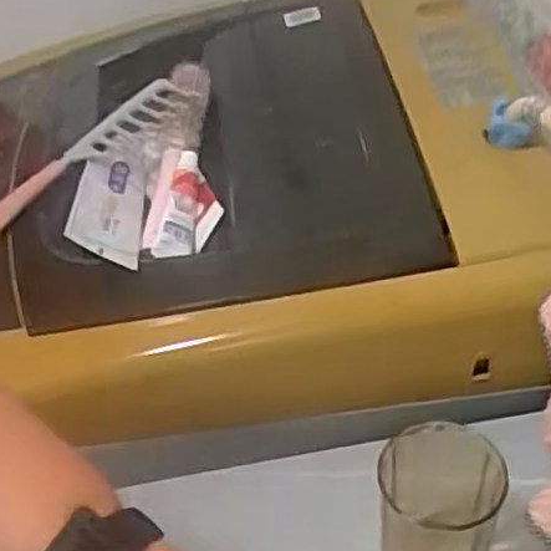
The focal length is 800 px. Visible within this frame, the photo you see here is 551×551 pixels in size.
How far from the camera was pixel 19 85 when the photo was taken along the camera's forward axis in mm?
939

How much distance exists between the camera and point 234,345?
0.571 meters

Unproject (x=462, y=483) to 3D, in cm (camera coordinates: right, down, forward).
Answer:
(12.7, 14.1, 53.7)

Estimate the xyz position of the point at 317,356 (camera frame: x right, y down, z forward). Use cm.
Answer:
(3.1, 5.9, 58.2)

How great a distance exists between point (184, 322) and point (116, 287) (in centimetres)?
14.7

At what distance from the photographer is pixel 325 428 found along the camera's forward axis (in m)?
0.594

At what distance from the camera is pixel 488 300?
22.17 inches

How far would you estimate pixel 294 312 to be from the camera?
57.5cm

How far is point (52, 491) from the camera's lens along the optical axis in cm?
32.9

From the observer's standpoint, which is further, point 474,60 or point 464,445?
point 474,60

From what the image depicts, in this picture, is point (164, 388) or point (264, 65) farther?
point (264, 65)

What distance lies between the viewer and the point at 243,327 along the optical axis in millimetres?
576

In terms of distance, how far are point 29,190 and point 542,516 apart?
46.7cm

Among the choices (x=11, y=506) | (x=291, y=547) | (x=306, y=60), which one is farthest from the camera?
(x=306, y=60)

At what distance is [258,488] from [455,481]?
5.46 inches

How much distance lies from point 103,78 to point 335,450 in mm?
503

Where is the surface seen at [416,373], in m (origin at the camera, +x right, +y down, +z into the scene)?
(0.106, 0.074, 0.602)

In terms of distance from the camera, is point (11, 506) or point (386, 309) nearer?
point (11, 506)

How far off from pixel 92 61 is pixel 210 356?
0.421m

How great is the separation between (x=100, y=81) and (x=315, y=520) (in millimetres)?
546

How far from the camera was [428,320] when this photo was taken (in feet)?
1.869

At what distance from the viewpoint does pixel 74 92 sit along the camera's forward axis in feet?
2.947

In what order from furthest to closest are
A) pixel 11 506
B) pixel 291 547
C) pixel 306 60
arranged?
pixel 306 60 → pixel 291 547 → pixel 11 506
